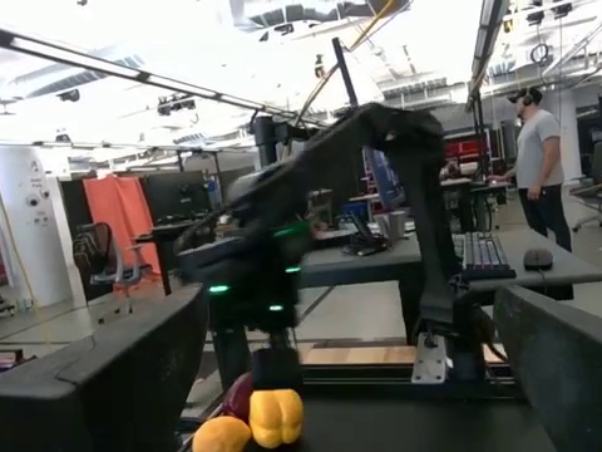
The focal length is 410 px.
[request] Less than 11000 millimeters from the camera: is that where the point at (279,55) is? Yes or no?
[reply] yes
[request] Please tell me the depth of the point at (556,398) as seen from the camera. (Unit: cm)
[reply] 8.0 centimeters
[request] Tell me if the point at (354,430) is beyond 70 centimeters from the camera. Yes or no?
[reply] no
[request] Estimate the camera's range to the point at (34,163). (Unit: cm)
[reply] 519.5 centimeters
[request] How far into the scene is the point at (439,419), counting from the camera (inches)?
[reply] 21.4 inches
